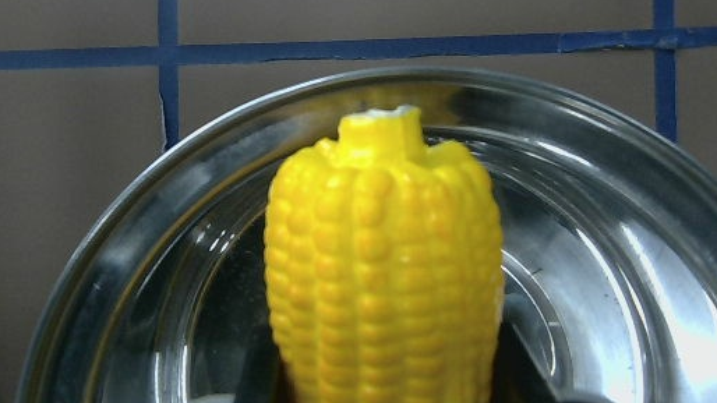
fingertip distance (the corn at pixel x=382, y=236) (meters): 0.05
